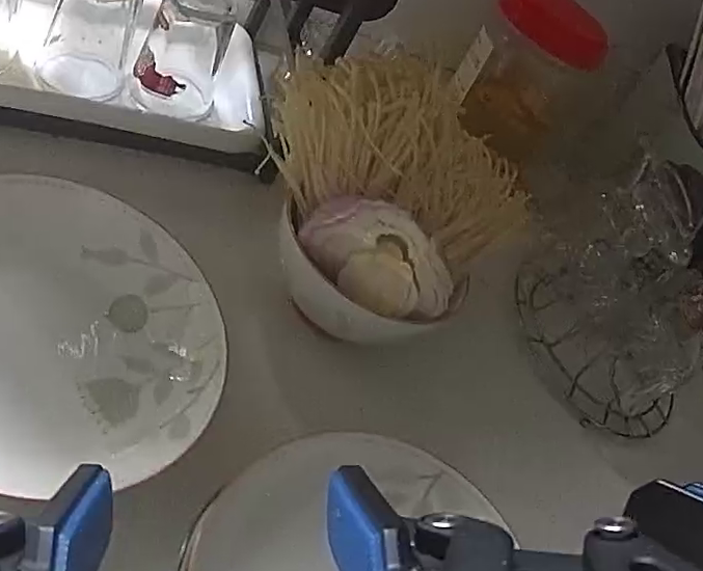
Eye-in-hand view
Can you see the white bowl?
Yes
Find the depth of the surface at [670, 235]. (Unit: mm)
Roughly 488 mm.
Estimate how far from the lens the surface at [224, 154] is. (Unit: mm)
That's 510 mm.
